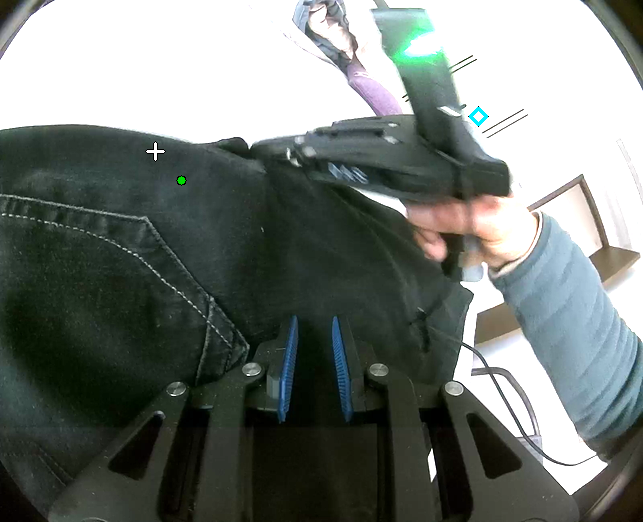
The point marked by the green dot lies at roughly 121 millimeters from the camera.
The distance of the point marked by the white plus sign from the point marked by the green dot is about 27 millimeters.
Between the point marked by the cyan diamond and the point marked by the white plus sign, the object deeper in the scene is the point marked by the cyan diamond.
